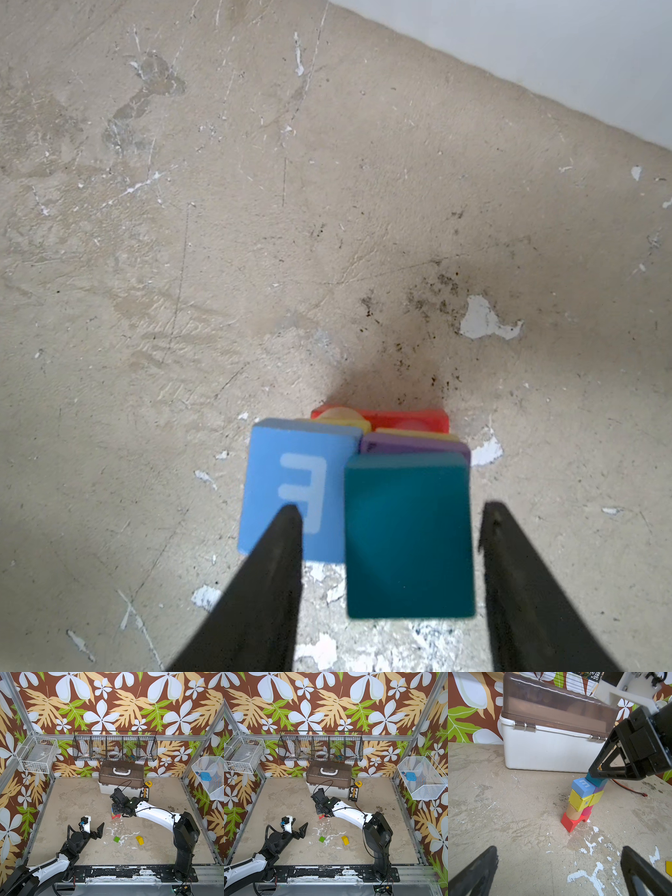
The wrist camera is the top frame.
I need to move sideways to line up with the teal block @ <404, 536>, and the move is 0.4 centimetres right.
